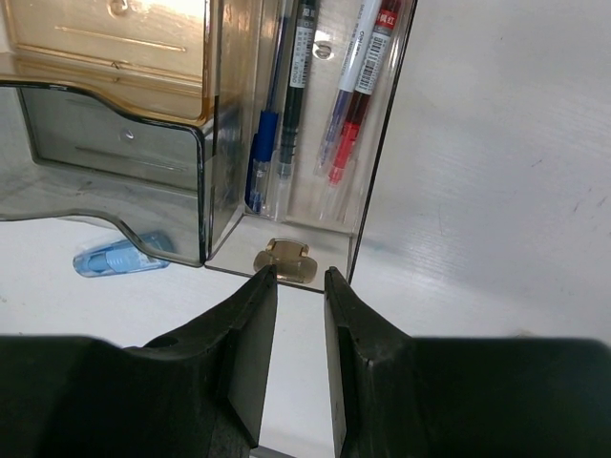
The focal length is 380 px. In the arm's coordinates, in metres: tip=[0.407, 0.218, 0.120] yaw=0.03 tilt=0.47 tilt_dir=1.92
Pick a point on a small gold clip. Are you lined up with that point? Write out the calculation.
Small gold clip: at (287, 255)
Where the gripper would land: (330, 192)
Error right in the picture: about -0.021 m
Error up in the picture: about -0.028 m
Picture right, in the arm's axes = (cos(yaw), sin(yaw)) = (cos(0.03), sin(0.03)) = (1.000, 0.030)
Picture up, in the arm's axes = (-sin(yaw), cos(yaw)) = (-0.030, 1.000)
Move = error right * picture right + error up * picture up = -0.021 * (1.000, 0.030) + (-0.028) * (-0.030, 1.000) = (-0.020, -0.029) m
Goal = tip + move = (0.407, 0.218) + (-0.020, -0.029) = (0.387, 0.189) m
Length of the move = sqrt((-0.020)^2 + (-0.029)^2) = 0.035 m
Lined up (within 0.02 m)? 0.035 >= 0.02, so no
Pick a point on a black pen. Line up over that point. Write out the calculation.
Black pen: at (306, 14)
Where the gripper would land: (330, 192)
Error right in the picture: about -0.013 m
Error up in the picture: about 0.099 m
Picture right, in the arm's axes = (cos(yaw), sin(yaw)) = (cos(0.03), sin(0.03)) = (1.000, 0.030)
Picture up, in the arm's axes = (-sin(yaw), cos(yaw)) = (-0.030, 1.000)
Move = error right * picture right + error up * picture up = -0.013 * (1.000, 0.030) + 0.099 * (-0.030, 1.000) = (-0.016, 0.099) m
Goal = tip + move = (0.407, 0.218) + (-0.016, 0.099) = (0.391, 0.317) m
Length of the move = sqrt((-0.016)^2 + 0.099^2) = 0.100 m
Lined up before the move (within 0.02 m)? 0.100 >= 0.02, so no
